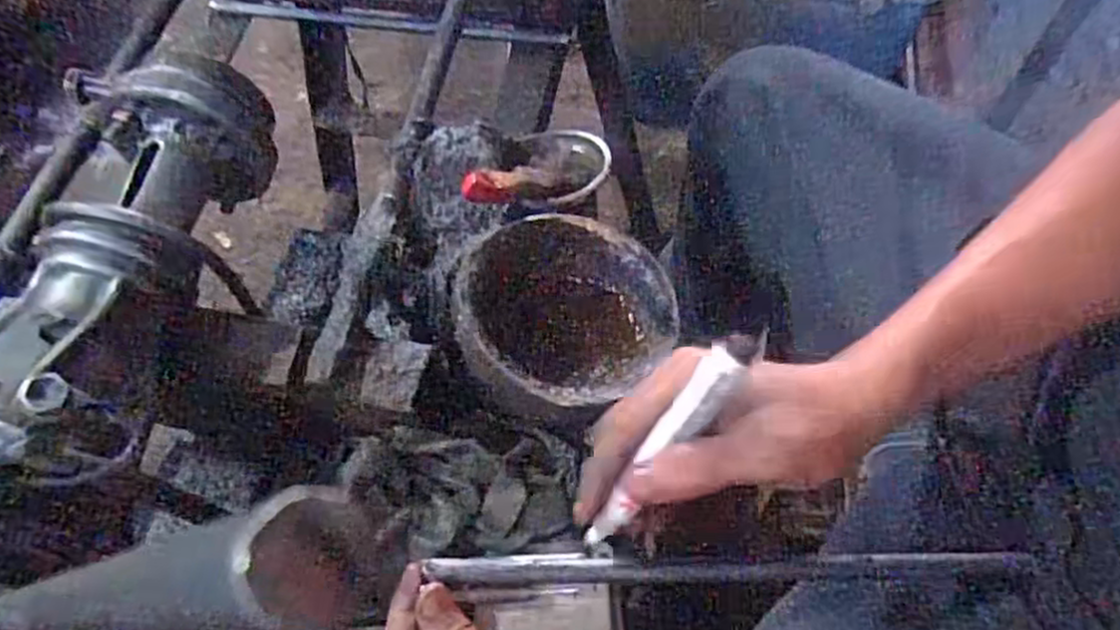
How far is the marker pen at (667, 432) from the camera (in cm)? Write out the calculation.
Edge pixels: (749, 335), (586, 546)
Actual size across the line of sight ≈ 11.8 cm
Size in pixels = sqrt((749 - 586)^2 + (546 - 335)^2) = 267 px
Focal length ≈ 760 px
Depth = focal length * actual size / size in pixels = 760 * 11.8 / 267 = 33.6 cm
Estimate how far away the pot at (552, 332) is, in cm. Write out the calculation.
Edge pixels: (452, 321), (680, 321)
Actual size across the line of sight ≈ 13.4 cm
Size in pixels = 680 - 452 = 228 px
Depth = focal length * actual size / size in pixels = 760 * 13.4 / 228 = 44.7 cm
